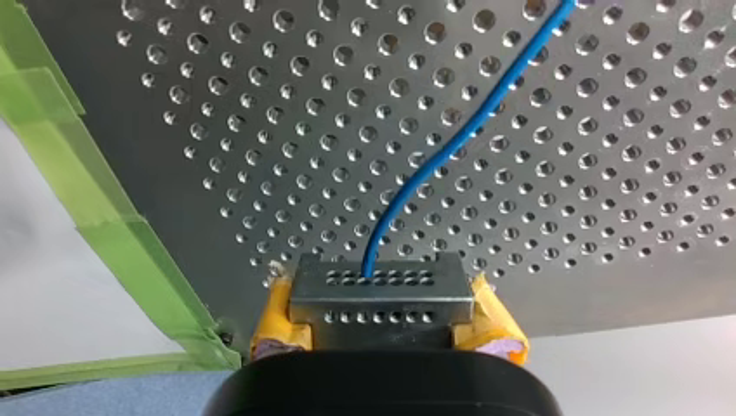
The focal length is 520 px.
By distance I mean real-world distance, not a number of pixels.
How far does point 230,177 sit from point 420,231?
0.110 metres

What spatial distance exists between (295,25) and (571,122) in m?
0.133

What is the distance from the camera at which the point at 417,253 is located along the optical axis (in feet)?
1.011

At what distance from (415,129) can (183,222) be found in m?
0.146

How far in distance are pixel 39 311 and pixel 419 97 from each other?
305 mm

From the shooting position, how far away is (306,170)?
272 millimetres

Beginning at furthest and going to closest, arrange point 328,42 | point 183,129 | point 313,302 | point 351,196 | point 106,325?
point 106,325, point 351,196, point 183,129, point 328,42, point 313,302

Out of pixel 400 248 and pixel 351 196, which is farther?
pixel 400 248

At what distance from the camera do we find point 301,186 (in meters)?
0.280

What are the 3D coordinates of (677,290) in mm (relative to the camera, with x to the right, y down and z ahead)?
(186, 41, 318)

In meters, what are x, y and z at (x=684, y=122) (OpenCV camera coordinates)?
(0.146, -0.047, 0.243)

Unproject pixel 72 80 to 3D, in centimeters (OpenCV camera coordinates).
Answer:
(-13.9, -6.6, 24.5)

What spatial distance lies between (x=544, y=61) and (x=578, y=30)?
18mm

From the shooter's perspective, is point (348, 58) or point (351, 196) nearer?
point (348, 58)

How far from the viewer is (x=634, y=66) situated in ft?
0.745

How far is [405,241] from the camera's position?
302 mm

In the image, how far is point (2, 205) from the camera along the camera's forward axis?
0.299m

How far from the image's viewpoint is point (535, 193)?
10.81 inches

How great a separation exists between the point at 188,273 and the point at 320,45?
0.176m

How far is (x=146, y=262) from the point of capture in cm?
32.5

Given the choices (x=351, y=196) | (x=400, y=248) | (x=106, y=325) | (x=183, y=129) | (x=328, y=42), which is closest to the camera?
(x=328, y=42)

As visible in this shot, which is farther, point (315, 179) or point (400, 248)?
point (400, 248)

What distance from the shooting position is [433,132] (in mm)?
254
